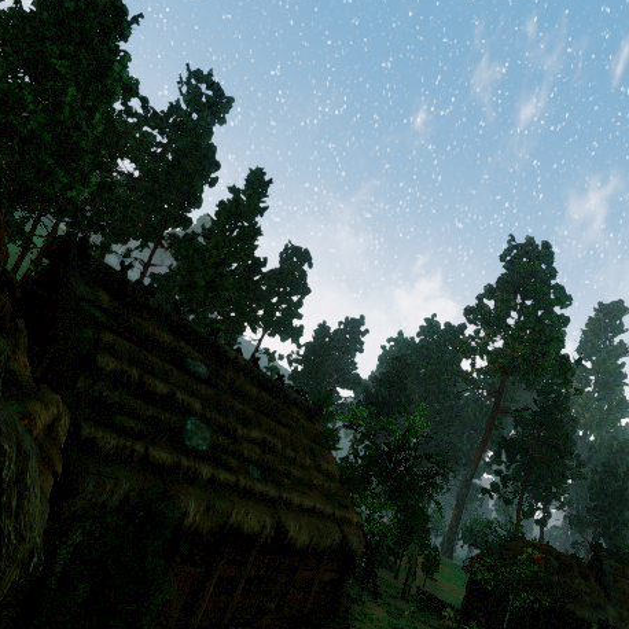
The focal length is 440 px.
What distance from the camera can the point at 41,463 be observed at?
204 inches

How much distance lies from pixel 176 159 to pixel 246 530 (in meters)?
48.1

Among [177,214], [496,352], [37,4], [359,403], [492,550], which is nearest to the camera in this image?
[492,550]

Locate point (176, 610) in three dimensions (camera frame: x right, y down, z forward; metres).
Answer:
(-3.11, 6.73, 9.70)

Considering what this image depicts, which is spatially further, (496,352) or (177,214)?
(496,352)

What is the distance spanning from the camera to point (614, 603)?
1040 inches

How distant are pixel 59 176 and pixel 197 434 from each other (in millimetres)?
27218

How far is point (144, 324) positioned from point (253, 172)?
5036 cm

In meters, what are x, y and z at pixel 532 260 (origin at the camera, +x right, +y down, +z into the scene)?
(38.10, -9.24, 75.20)

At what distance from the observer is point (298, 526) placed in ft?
40.5

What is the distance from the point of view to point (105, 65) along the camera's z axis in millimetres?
33959

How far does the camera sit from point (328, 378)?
75481mm

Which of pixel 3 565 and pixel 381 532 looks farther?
pixel 381 532

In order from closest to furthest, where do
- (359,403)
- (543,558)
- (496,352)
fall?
(543,558)
(496,352)
(359,403)

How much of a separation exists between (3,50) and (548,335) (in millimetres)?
67373

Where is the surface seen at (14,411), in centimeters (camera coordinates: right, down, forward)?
(-187, 62, 285)

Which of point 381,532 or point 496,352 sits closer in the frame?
point 381,532

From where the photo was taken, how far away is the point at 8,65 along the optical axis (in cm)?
3333

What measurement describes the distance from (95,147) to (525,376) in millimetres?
59886

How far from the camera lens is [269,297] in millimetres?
65183

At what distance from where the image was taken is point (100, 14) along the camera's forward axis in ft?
112

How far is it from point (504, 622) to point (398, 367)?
150ft

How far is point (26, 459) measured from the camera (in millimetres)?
2542
